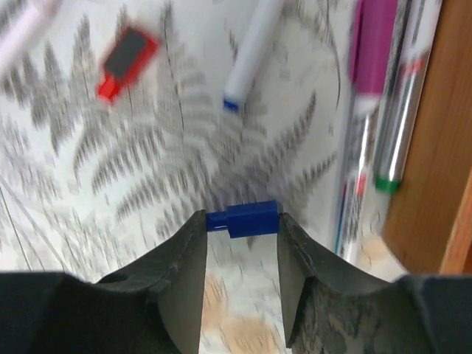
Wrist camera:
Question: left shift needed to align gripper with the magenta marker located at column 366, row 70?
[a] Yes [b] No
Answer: b

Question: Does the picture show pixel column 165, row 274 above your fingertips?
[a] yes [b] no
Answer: b

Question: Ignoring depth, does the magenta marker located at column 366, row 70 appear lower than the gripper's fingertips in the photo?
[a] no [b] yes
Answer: a

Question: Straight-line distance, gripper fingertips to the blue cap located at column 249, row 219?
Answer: 0.8 cm

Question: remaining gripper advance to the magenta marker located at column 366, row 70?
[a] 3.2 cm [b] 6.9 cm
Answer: a

